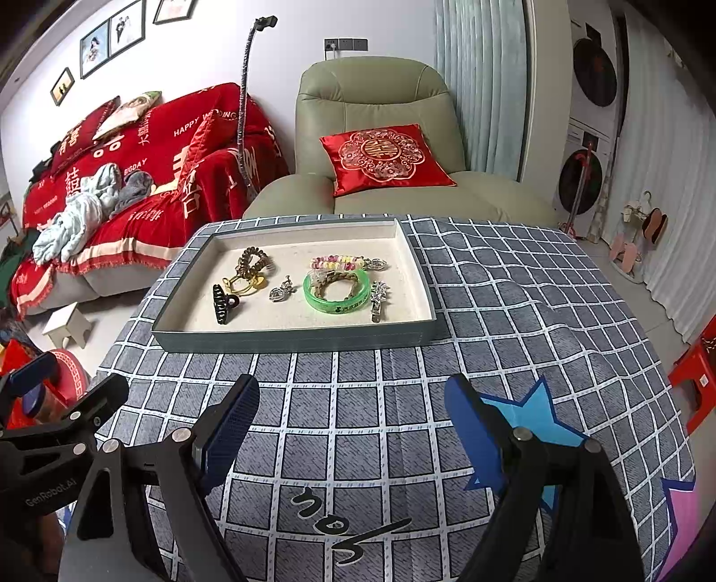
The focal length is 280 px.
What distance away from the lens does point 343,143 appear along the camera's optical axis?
0.911m

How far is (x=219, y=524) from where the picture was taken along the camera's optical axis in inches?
5.38

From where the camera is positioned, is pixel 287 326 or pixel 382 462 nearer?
pixel 382 462

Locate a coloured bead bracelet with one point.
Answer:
(338,261)

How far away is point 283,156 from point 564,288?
1.559 metres

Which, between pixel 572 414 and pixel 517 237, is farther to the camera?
pixel 517 237

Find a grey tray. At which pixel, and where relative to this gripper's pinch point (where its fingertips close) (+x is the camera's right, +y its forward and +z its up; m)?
(291, 340), offset (-0.054, 0.114, 0.005)

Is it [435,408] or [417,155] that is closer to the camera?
[435,408]

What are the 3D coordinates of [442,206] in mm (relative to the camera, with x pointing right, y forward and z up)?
(259, 709, 280)

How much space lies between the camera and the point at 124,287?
0.998 metres

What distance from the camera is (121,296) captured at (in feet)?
3.970

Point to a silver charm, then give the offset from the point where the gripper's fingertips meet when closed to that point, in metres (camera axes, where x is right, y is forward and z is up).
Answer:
[280,291], offset (-0.082, 0.181, 0.053)

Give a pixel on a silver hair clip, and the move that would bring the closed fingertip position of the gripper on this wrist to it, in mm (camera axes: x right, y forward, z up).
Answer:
(378,298), offset (29, 166, 44)

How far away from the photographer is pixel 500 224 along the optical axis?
1.466ft

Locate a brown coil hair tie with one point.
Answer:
(253, 262)

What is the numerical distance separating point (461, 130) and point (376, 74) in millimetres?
498

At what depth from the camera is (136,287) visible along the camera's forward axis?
3.359ft

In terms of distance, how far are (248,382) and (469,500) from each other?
174 mm

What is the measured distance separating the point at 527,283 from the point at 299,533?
38.2 cm

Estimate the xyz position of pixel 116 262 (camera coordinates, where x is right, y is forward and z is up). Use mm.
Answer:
(-1001, 851, 185)

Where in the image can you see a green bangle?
(337, 293)

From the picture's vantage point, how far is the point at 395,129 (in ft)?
3.060

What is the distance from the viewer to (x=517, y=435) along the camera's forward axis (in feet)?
0.210
